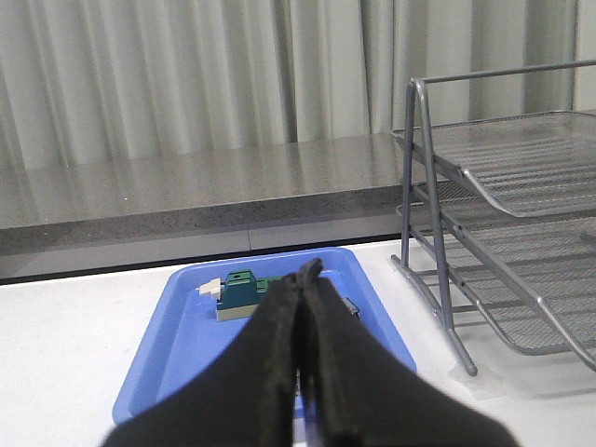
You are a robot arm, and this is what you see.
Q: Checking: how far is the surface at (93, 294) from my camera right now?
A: 68.3cm.
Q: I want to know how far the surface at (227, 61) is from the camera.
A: 122.6cm.
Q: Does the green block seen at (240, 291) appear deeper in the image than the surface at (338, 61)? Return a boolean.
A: False
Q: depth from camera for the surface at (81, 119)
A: 127.2cm.
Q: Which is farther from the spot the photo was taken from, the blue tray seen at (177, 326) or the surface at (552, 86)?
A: The surface at (552, 86).
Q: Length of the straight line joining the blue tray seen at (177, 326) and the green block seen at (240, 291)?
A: 8.7cm.
